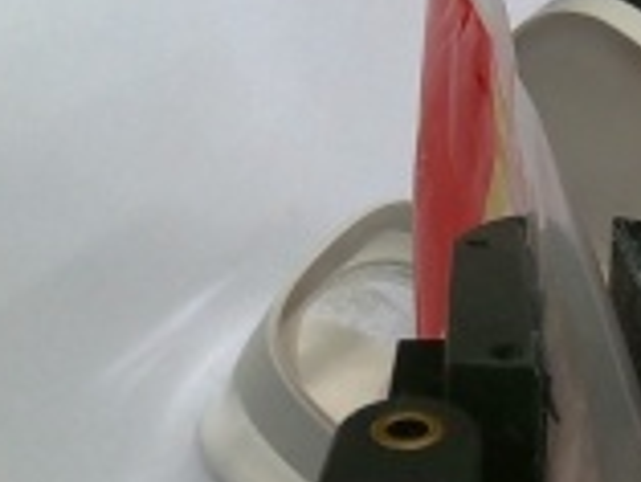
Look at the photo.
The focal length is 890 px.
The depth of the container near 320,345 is 33.1 centimeters.
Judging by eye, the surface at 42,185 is 33.6 centimeters from the camera.
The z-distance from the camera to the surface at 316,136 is 37.7 centimeters.
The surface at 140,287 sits 32.8 centimeters from the camera.
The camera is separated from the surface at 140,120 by 35.8 centimeters.
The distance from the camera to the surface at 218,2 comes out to 39.3 centimeters.
